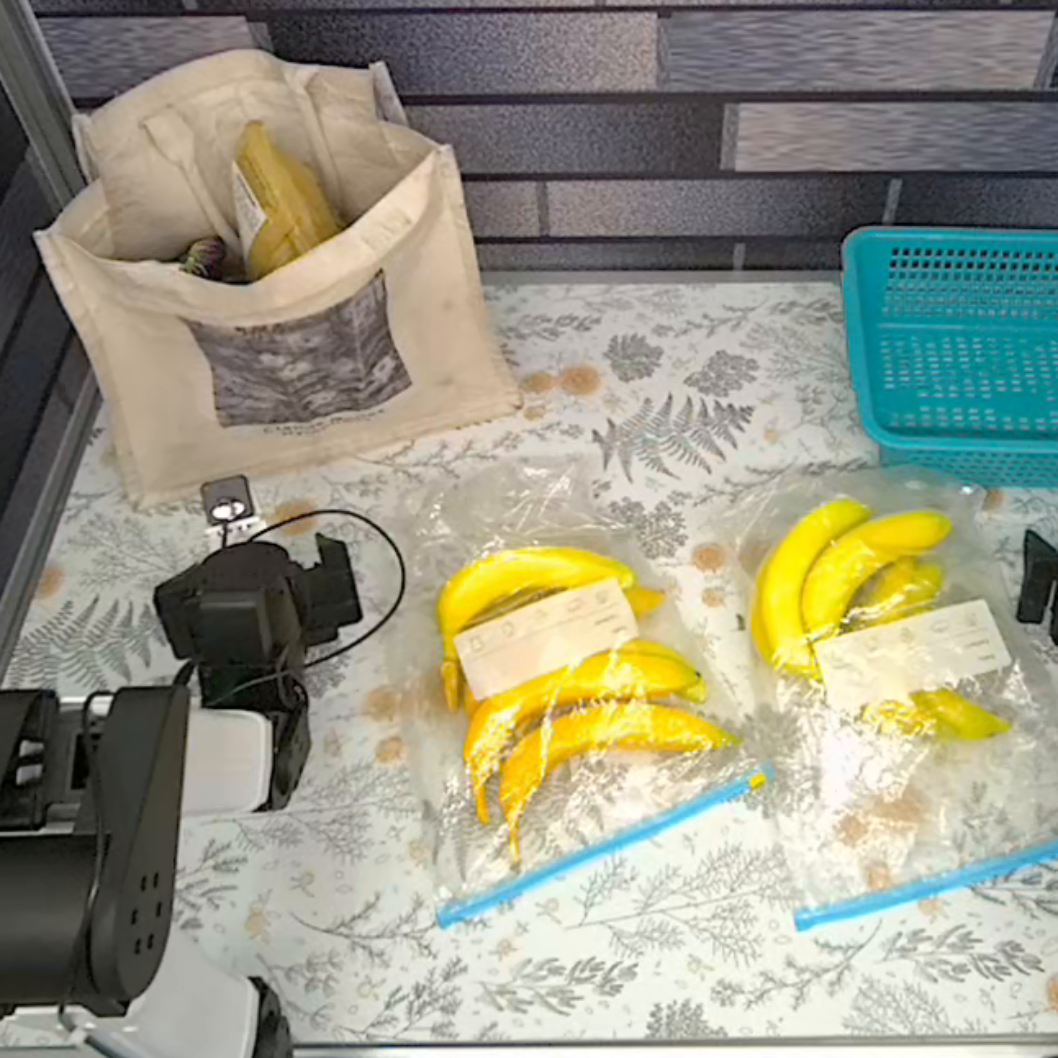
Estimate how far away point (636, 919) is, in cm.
83.7
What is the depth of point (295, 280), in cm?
84.9
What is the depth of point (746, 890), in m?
0.851
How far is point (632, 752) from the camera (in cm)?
88.3
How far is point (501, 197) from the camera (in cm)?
120.5
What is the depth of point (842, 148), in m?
1.160
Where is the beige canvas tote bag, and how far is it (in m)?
(279, 271), 0.846 m
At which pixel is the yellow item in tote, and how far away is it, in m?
(298, 208), 0.957 m
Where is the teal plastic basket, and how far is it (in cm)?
(990, 361), 117.0 cm
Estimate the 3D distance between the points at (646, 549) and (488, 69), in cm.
46.0
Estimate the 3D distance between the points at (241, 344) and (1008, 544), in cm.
66.0
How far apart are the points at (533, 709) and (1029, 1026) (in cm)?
39.8
